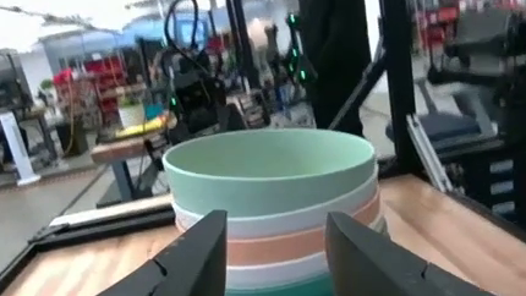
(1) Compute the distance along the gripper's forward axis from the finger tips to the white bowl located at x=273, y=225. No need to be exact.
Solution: Around 10 cm to go.
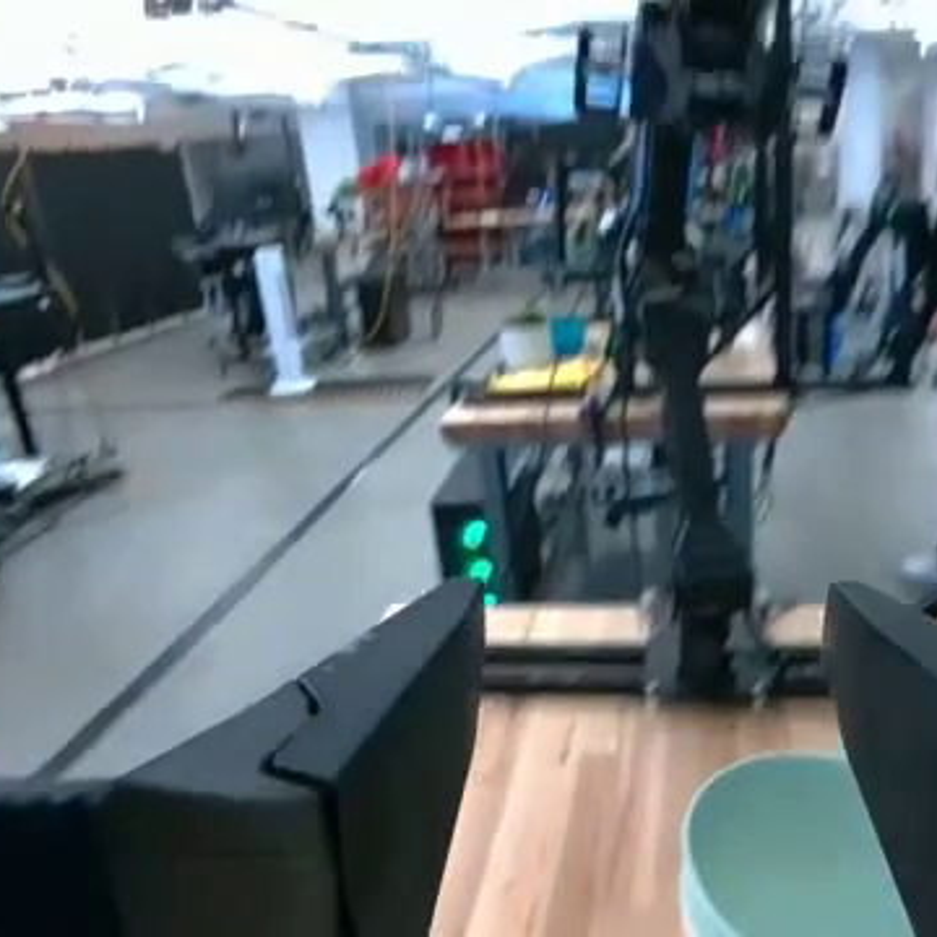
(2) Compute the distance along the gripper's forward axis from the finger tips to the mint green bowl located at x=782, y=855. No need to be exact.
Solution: Around 26 cm to go.
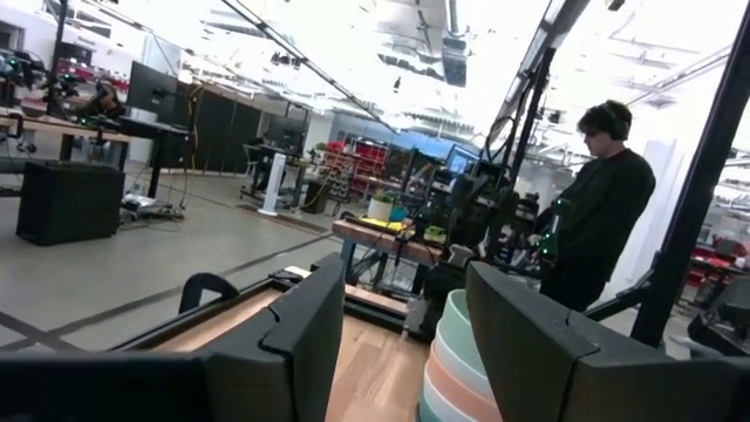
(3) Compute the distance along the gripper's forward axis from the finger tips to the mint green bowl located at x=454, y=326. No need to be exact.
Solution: Around 15 cm to go.
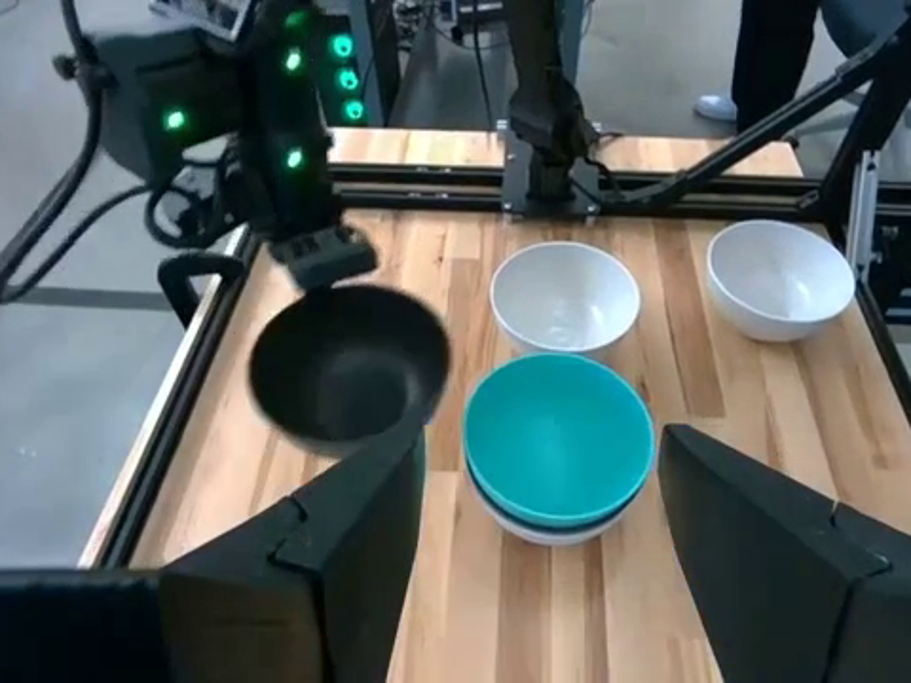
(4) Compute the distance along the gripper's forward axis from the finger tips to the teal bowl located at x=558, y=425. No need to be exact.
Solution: Around 38 cm to go.
